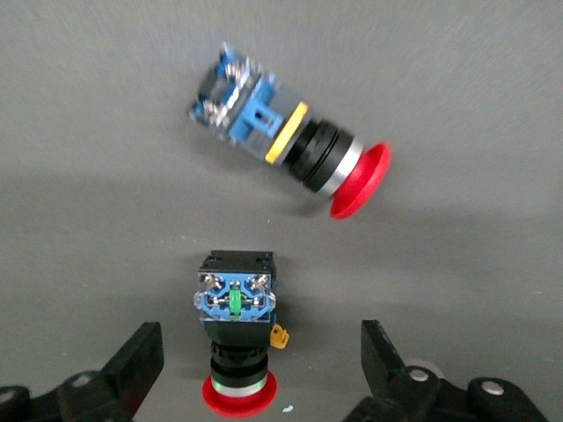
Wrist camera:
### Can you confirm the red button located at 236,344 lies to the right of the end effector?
no

